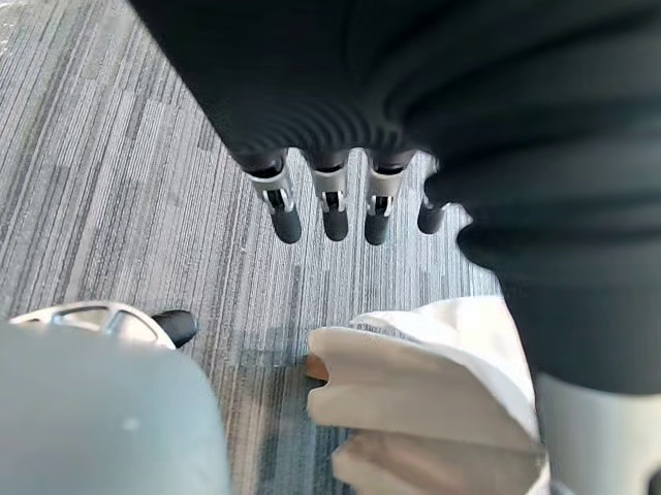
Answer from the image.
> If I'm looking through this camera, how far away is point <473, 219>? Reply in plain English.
Its depth is about 7.3 centimetres.
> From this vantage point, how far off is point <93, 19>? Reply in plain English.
I'd estimate 57.0 centimetres.
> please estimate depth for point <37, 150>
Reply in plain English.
It's about 49.4 centimetres away.
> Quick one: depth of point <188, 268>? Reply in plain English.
Roughly 54.3 centimetres.
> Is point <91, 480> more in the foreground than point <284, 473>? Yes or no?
Yes
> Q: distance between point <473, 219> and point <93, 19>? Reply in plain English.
It's about 81.8 centimetres.
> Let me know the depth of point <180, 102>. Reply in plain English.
59.8 centimetres, roughly.
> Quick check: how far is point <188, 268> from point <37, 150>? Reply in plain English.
Just about 29.4 centimetres.
